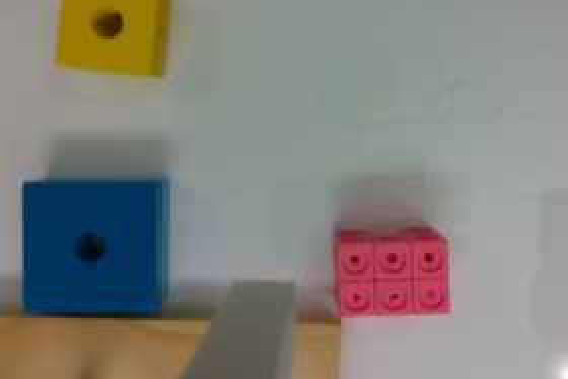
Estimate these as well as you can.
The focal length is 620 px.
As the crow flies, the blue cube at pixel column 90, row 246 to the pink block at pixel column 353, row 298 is 148 millimeters.
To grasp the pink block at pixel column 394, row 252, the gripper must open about 18 millimeters.
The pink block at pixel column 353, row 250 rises 38 millimeters from the work surface.
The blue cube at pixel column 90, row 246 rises 30 millimeters from the work surface.
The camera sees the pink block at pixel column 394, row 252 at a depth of 327 millimeters.
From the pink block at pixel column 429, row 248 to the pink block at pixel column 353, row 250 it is 39 millimeters.
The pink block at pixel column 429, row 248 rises 39 millimeters from the work surface.
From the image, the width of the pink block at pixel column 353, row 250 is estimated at 18 millimeters.
